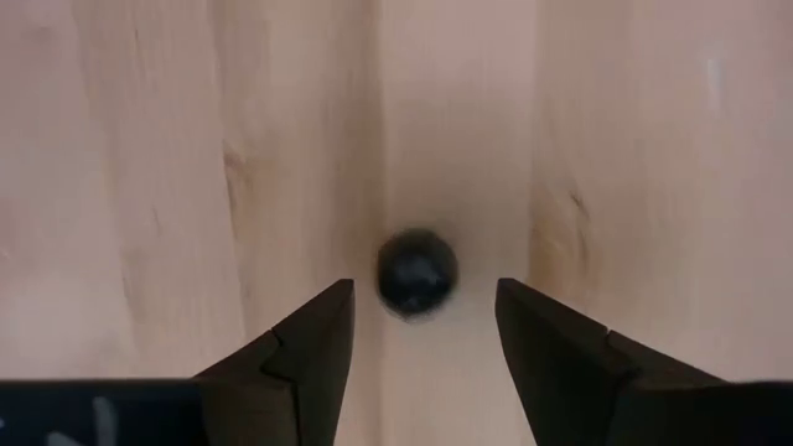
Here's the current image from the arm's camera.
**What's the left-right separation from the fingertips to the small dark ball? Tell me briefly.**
0.2 inches left, approximately.

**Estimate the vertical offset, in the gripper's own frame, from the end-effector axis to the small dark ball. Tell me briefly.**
A correction of 0.3 inches up.

